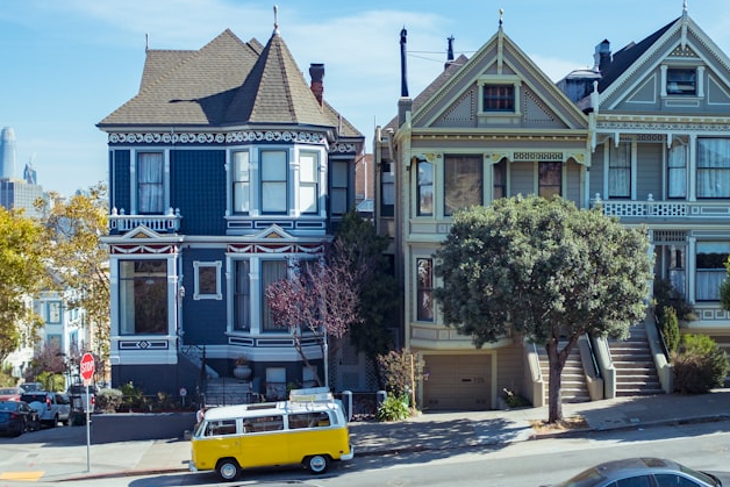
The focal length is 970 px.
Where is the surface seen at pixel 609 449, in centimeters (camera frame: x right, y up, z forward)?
(592, -498, 2307)

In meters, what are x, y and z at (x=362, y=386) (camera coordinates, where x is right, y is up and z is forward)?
(-0.10, -5.07, 34.53)

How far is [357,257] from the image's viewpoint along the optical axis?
106 ft

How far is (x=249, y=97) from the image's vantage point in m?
33.9

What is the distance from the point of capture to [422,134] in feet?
103

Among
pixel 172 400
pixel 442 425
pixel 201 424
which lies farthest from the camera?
pixel 172 400

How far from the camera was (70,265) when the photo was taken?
48.7 metres

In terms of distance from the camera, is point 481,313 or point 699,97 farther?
point 699,97

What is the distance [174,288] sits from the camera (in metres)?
33.4

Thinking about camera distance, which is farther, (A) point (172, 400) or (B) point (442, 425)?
(A) point (172, 400)

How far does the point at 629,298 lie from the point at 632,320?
974 millimetres

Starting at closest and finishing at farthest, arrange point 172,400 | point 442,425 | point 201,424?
point 201,424 < point 442,425 < point 172,400

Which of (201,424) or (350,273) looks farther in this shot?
(350,273)

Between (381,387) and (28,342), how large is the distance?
27066mm

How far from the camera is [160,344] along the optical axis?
1315 inches

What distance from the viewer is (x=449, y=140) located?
3152cm

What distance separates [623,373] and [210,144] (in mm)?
15668

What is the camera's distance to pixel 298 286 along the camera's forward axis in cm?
3107

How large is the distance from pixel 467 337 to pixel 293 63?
11720 millimetres

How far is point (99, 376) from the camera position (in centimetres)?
6244

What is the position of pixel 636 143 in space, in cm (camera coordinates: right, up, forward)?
(919, 340, 3249)

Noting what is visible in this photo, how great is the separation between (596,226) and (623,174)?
798cm

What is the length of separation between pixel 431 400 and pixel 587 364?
17.7 feet
